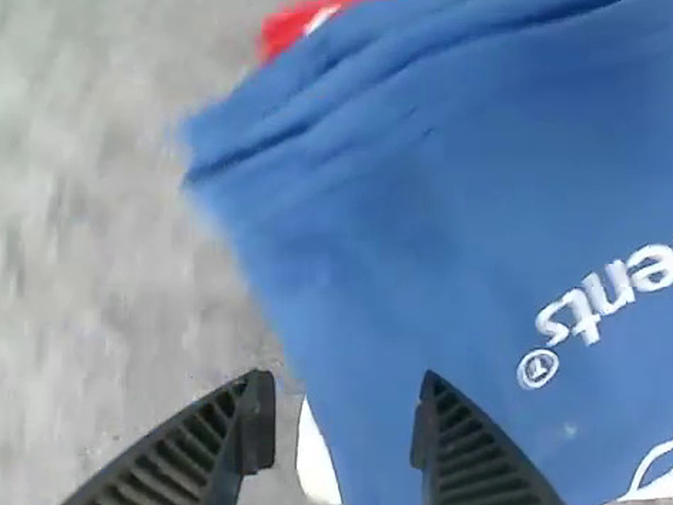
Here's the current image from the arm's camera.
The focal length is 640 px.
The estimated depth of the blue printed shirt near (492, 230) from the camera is 17 centimeters.
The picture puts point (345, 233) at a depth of 16 centimeters.
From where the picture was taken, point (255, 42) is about 24 centimeters away.
